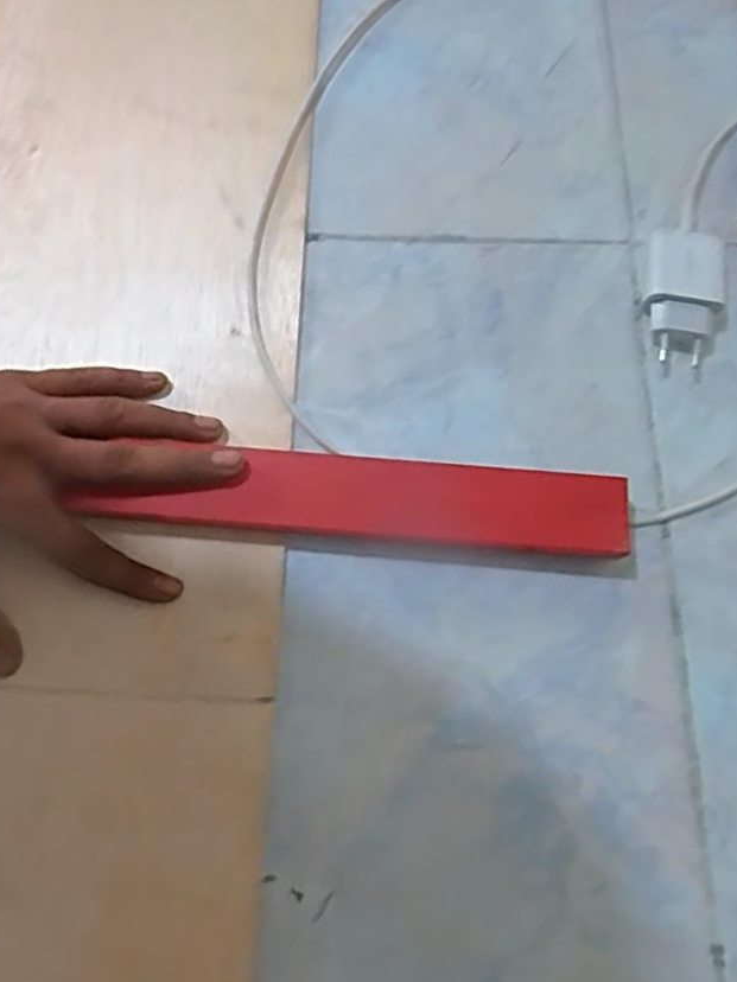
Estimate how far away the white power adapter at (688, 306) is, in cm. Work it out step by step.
Edges: (680, 228), (665, 363)
Actual size: about 7.8 cm
Size in the image = sqrt((680 - 665)^2 + (363 - 228)^2) = 136 px
Focal length: about 790 px
Depth = focal length * actual size / size in the image = 790 * 7.8 / 136 = 45.3 cm
